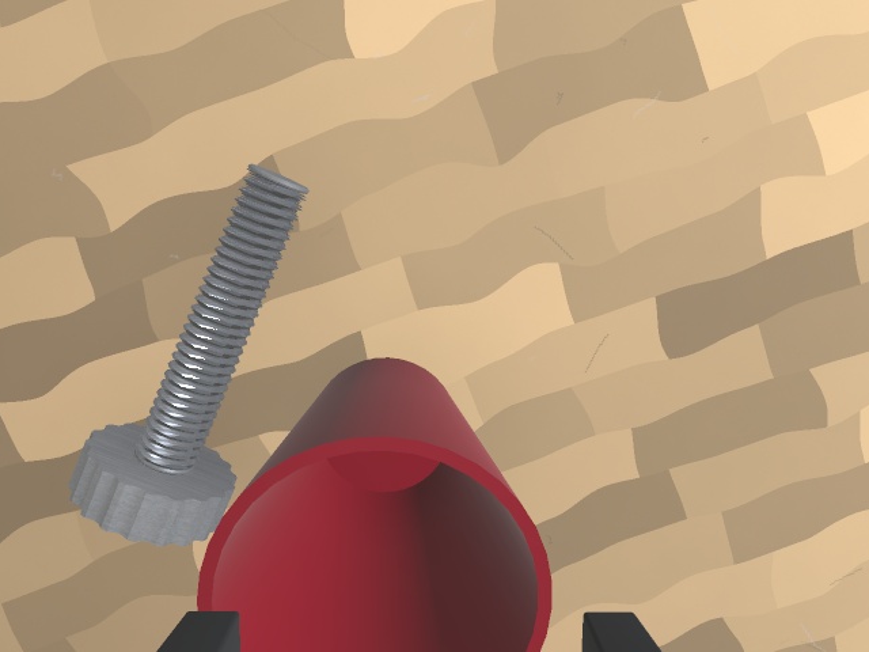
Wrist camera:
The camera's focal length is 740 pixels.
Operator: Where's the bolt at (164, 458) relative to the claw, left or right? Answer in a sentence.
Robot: The lateral correction needed for the bolt at (164, 458) is to the left.
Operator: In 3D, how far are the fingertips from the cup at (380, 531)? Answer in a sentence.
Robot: The distance from the fingertips to the cup at (380, 531) is 4.2 in.
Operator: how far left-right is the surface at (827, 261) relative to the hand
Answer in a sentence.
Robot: The off-center distance of the surface at (827, 261) from the gripper centerline is 5.8 in to the right.
